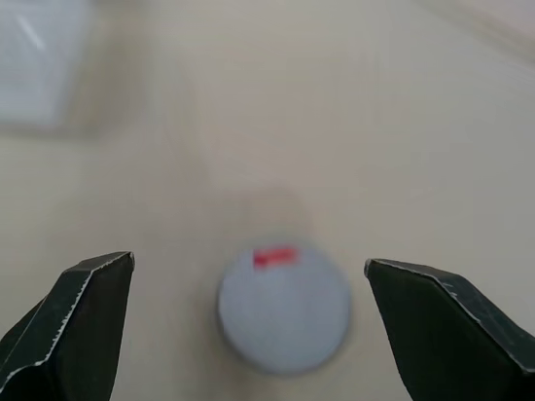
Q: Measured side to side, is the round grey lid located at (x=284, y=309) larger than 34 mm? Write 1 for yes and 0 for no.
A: 1
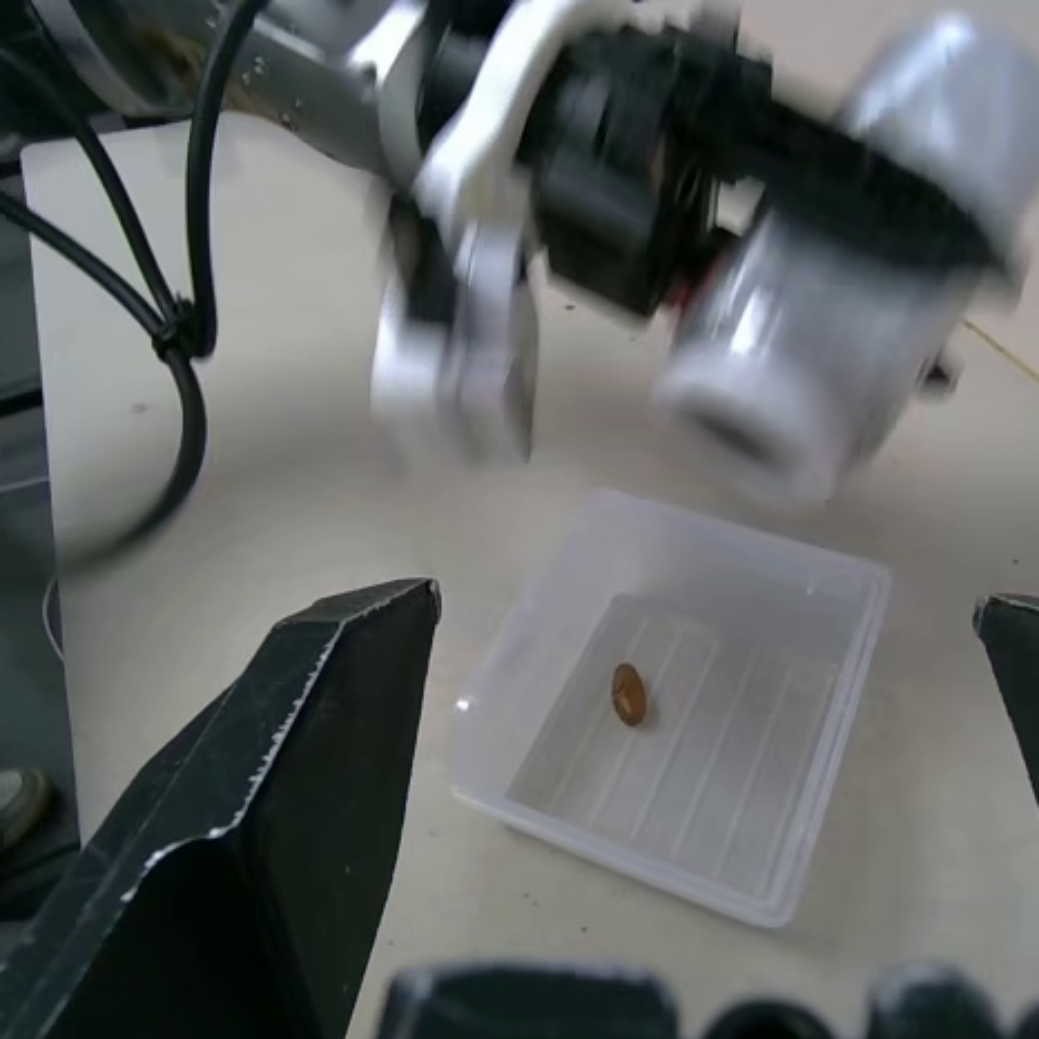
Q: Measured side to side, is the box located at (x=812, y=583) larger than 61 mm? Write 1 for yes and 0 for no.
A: 1
